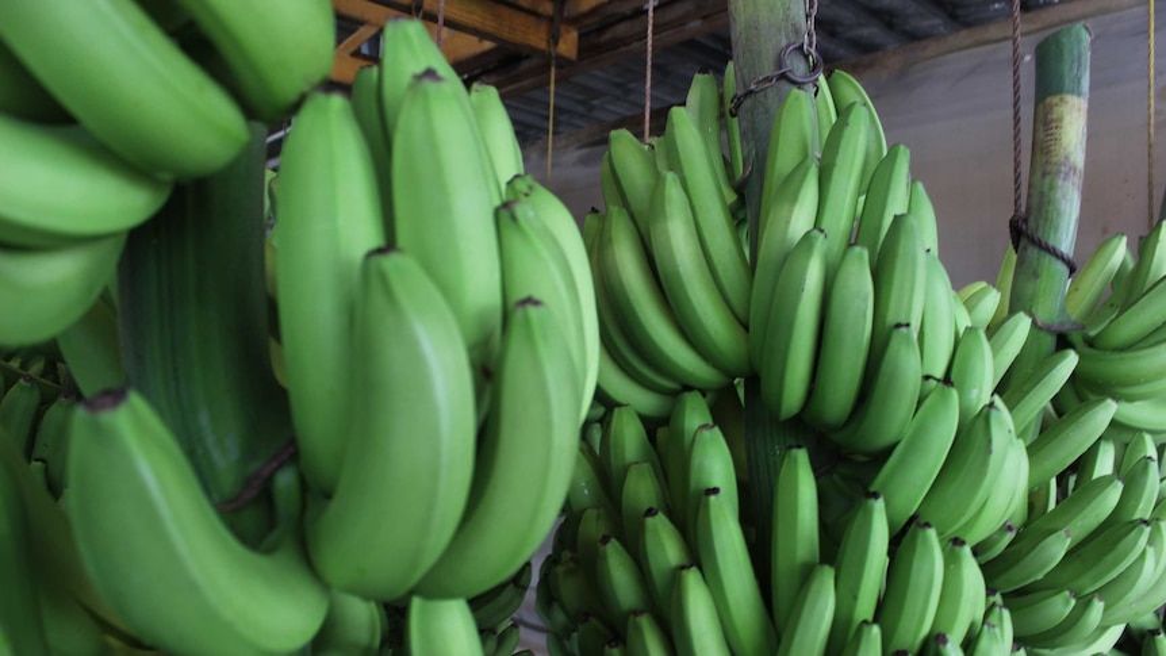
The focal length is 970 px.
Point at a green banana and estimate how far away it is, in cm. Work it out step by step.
Location: (322, 272)
Edges: (317, 488), (328, 96)
Span in the image = sqrt((328 - 317)**2 + (488 - 96)**2) = 392 px
True span ~ 16.6 cm
Distance = focal length * true span / span in the image = 970 * 16.6 / 392 = 41.1 cm
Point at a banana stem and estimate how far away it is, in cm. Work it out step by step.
Location: (1054, 185)
Edges: (1025, 437), (1070, 27)
Span in the image = sqrt((1070 - 1025)**2 + (437 - 27)**2) = 412 px
True span ~ 44.0 cm
Distance = focal length * true span / span in the image = 970 * 44.0 / 412 = 103.6 cm
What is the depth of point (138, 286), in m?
0.461
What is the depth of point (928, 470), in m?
0.700
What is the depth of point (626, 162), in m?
0.896
